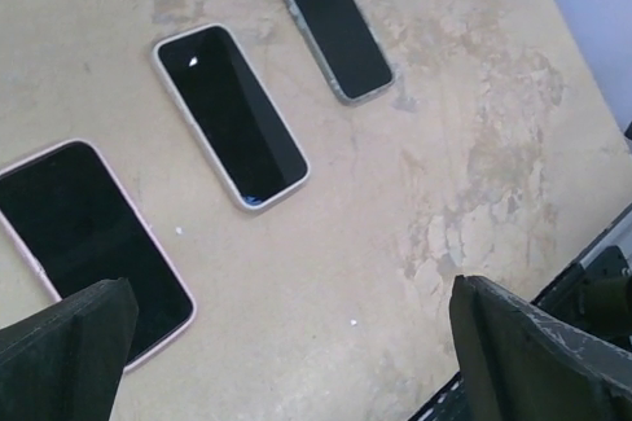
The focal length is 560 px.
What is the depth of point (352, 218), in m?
0.493
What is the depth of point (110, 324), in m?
0.130
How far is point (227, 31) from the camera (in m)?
0.463
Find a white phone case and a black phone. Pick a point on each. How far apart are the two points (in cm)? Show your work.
White phone case: pixel (22, 248), depth ≈ 35.2 cm
Black phone: pixel (61, 202), depth ≈ 36.6 cm
Gap in the image plane ≈ 3.4 cm
Depth gap = 36.6 - 35.2 = 1.4 cm
Total distance = √(gap in the image plane² + depth gap²) = √(3.4² + 1.4²) = 3.7 cm
